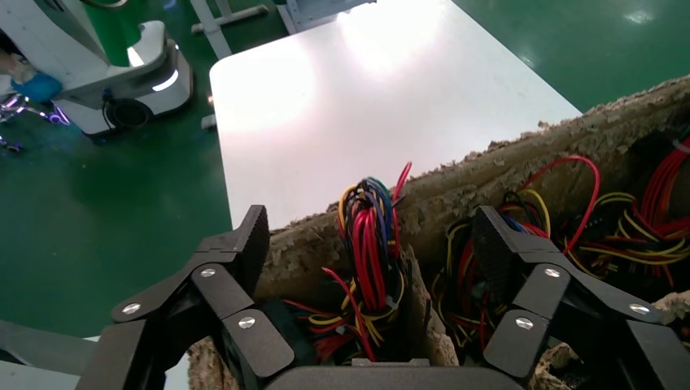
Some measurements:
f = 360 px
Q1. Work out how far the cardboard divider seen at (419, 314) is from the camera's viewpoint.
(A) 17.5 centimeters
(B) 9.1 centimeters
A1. (A) 17.5 centimeters

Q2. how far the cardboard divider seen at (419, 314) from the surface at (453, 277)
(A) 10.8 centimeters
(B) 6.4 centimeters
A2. (B) 6.4 centimeters

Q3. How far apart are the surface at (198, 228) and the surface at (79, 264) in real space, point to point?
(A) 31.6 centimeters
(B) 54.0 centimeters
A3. (B) 54.0 centimeters

